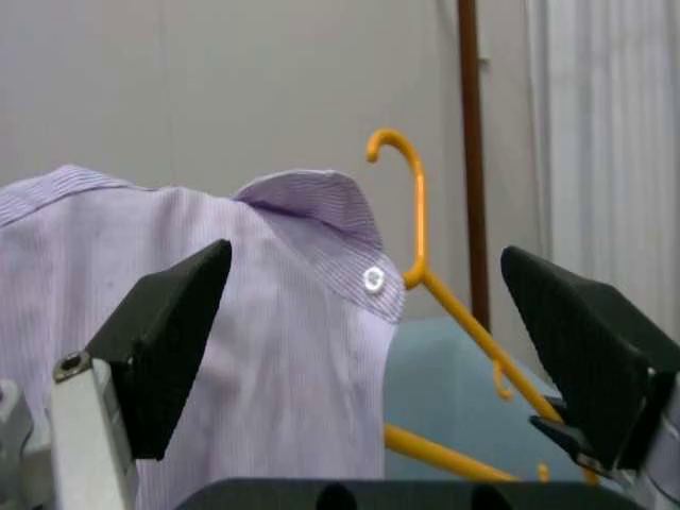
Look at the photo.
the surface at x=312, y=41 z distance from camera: 0.764 m
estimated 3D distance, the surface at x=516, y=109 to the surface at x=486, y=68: 0.160 m
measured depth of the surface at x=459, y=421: 0.770 m
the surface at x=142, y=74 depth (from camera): 0.596 m
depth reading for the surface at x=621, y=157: 0.950 m
